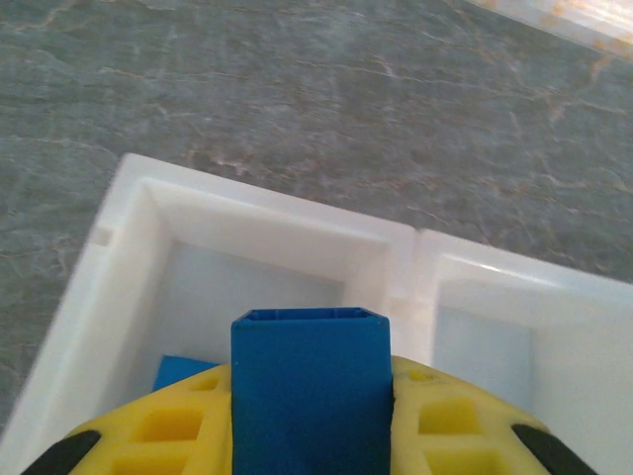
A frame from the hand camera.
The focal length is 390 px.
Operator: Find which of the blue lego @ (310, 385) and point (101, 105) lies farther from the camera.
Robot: point (101, 105)
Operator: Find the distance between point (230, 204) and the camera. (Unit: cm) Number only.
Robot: 15.3
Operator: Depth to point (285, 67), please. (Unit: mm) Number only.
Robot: 272
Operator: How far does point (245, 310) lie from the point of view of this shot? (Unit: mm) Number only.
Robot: 212
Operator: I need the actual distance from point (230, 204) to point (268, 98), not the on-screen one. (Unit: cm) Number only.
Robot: 13.6
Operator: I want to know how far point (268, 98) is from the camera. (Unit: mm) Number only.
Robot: 262
